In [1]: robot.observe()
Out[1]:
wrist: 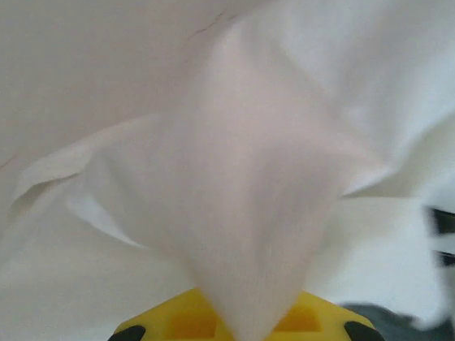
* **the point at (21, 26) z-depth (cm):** 26
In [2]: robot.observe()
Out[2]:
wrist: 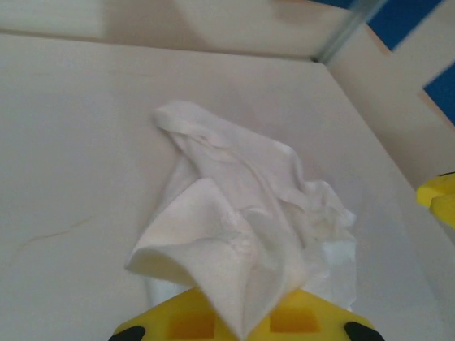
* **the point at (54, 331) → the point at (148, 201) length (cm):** 16
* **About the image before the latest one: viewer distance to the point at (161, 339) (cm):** 6
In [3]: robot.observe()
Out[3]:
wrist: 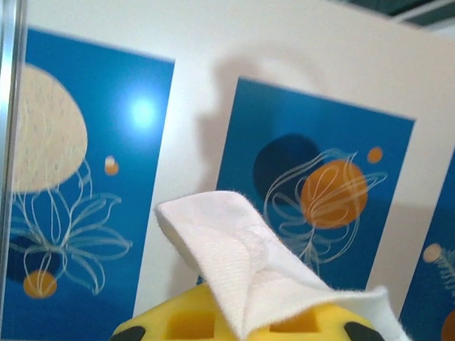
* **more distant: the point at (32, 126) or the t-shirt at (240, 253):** point at (32, 126)
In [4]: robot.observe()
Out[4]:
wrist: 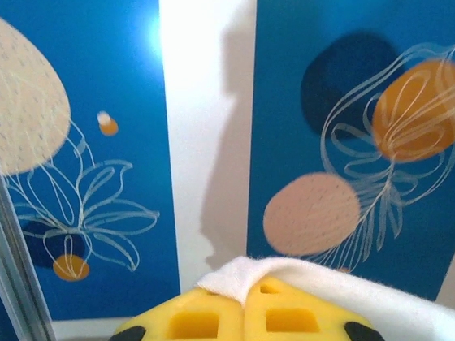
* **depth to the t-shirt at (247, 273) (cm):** 9
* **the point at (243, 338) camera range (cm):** 6
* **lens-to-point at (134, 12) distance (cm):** 40
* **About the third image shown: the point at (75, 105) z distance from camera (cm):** 59
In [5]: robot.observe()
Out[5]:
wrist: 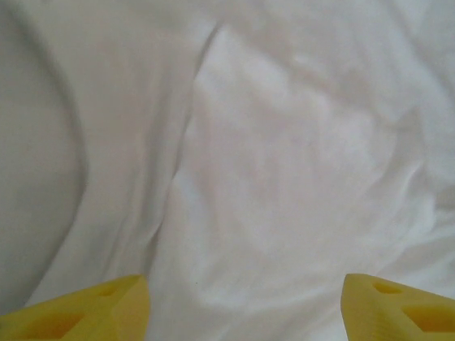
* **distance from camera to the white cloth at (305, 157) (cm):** 20
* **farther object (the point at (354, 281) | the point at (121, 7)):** point at (121, 7)
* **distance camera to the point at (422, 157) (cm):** 25
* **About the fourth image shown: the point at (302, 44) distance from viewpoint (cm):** 43
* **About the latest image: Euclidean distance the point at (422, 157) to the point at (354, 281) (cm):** 22
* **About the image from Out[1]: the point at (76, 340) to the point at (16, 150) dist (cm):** 14
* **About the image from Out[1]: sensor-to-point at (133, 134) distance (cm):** 25
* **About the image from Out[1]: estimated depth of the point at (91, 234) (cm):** 22
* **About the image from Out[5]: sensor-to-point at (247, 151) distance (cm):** 18
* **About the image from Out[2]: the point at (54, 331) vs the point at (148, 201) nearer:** point at (54, 331)
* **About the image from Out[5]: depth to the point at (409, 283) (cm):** 23
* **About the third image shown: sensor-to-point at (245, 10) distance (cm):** 60
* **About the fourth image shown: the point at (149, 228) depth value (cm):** 54
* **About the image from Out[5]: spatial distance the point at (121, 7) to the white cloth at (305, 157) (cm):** 13
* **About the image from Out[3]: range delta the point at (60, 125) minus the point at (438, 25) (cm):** -253
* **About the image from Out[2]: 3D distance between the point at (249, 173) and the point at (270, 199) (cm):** 5
